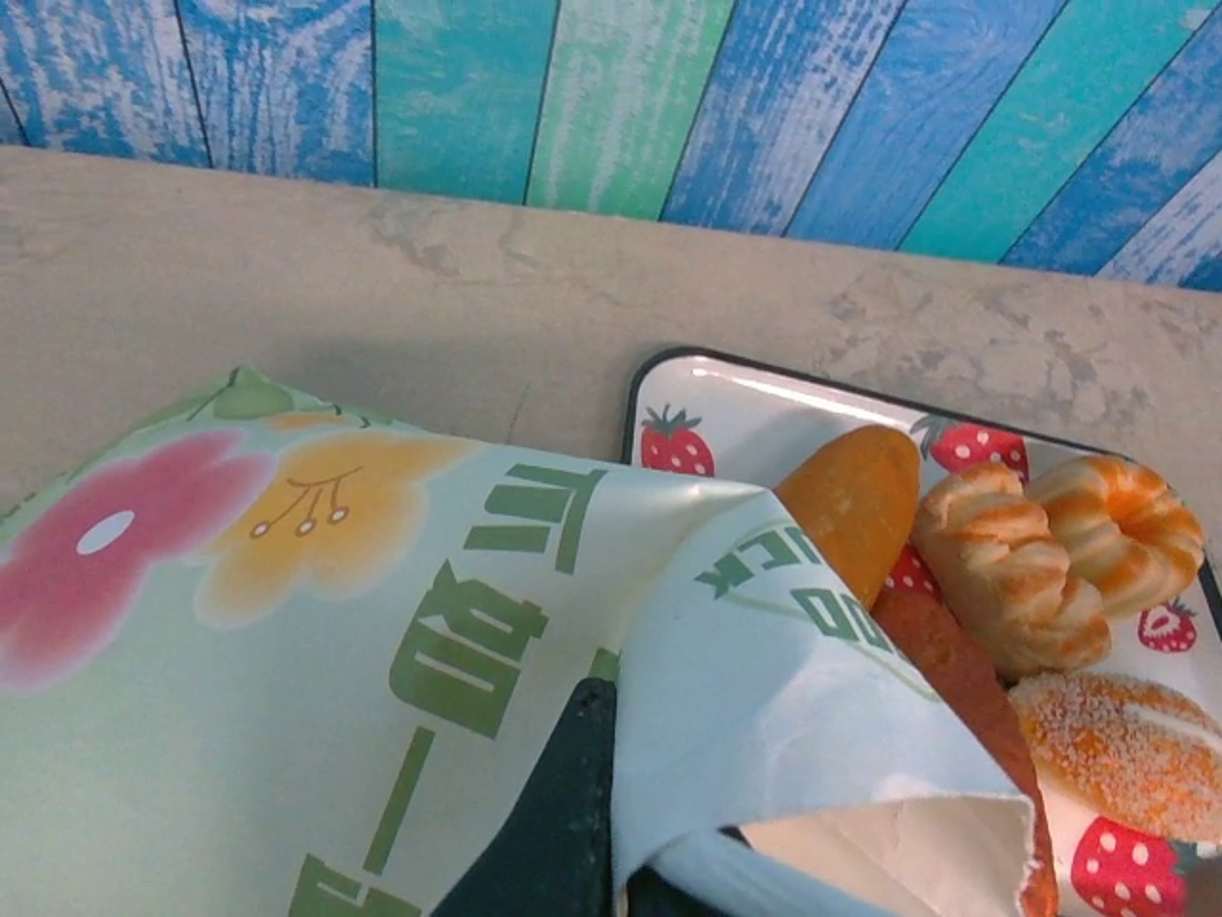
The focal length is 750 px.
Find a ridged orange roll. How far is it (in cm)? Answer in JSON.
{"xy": [1135, 543], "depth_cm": 38.1}
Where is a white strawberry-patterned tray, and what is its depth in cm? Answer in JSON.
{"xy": [715, 415], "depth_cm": 41.6}
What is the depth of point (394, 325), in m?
0.402
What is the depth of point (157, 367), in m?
0.355
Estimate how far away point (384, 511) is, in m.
0.148
